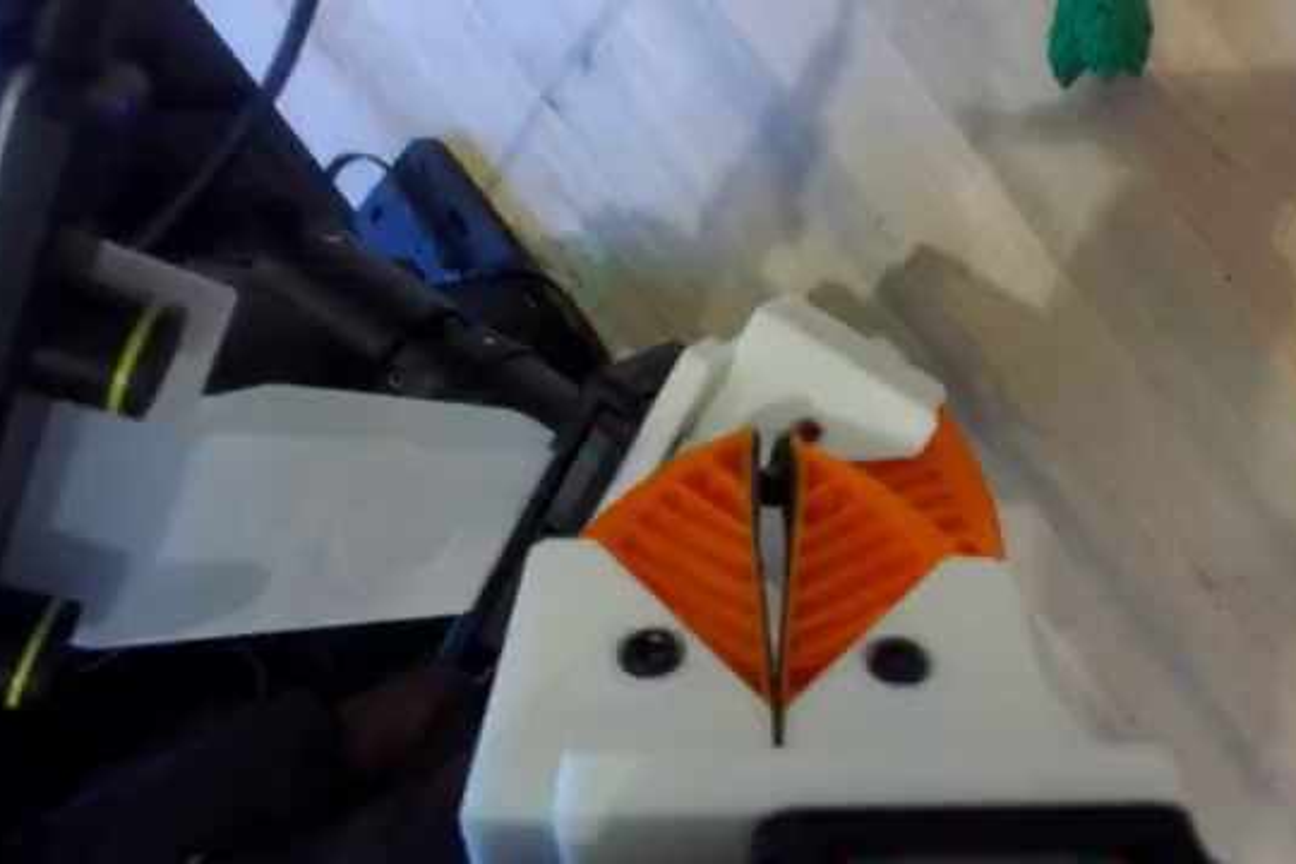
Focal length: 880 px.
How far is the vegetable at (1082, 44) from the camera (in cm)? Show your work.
True size ≈ 3.4 cm
Endpoints: (1047, 44), (1148, 44)
Apparent size = 1148 − 1047 = 101 px
Depth = focal length × true size ÷ apparent size = 880 × 3.4 ÷ 101 = 29.6 cm
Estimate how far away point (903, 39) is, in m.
0.349
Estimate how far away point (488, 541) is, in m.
0.226
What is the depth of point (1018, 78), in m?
0.338
